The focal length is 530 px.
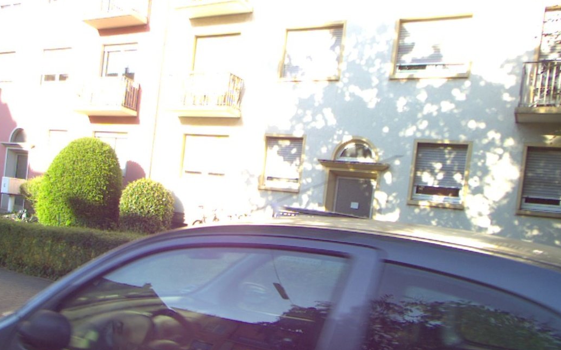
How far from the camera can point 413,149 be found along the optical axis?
13658 millimetres

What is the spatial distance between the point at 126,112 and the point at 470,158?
10.2 metres

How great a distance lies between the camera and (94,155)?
50.4 feet

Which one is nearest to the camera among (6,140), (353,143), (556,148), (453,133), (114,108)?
(556,148)

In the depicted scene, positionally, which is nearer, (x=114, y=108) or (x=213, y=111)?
(x=213, y=111)

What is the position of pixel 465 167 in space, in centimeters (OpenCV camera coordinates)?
(430, -12, 1328)

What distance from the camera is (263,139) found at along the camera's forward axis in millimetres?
15445

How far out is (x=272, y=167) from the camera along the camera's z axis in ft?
50.4

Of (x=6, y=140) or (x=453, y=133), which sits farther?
(x=6, y=140)

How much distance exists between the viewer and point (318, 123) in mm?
14799

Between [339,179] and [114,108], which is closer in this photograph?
[339,179]

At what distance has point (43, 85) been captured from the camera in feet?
65.0

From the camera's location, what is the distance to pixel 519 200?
41.3 ft

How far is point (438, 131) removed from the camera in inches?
531

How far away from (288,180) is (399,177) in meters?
3.11

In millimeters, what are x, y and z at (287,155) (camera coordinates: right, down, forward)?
(144, -496, 15263)

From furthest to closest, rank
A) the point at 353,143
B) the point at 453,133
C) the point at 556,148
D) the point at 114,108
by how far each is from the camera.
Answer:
the point at 114,108, the point at 353,143, the point at 453,133, the point at 556,148

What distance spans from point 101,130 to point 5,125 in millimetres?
5216

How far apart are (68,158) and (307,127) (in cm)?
699

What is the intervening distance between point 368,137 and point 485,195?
3090 millimetres

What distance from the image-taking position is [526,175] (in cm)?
1276

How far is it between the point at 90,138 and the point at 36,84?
3.67 m

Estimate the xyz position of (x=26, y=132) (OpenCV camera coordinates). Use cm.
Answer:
(-979, -163, 1967)
